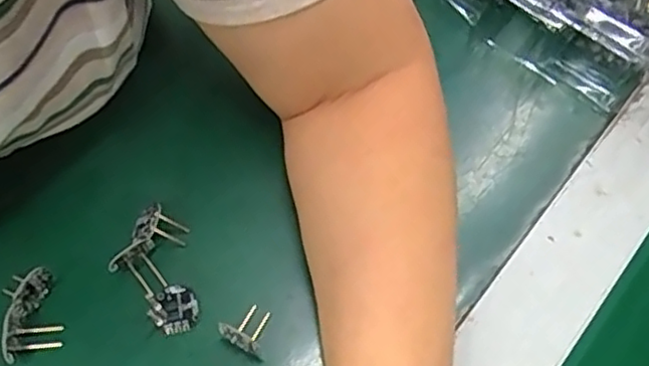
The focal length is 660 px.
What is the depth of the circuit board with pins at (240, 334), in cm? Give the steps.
Endpoints: (255, 304), (255, 359)
Actual size ≈ 2.6 cm
Size in pixels = 359 − 304 = 55 px
Distance = focal length × actual size ÷ size in pixels = 660 × 2.6 ÷ 55 = 31.2 cm
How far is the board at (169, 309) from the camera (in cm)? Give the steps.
Endpoints: (146, 312), (199, 312)
Actual size ≈ 2.6 cm
Size in pixels = 199 − 146 = 53 px
Distance = focal length × actual size ÷ size in pixels = 660 × 2.6 ÷ 53 = 32.4 cm
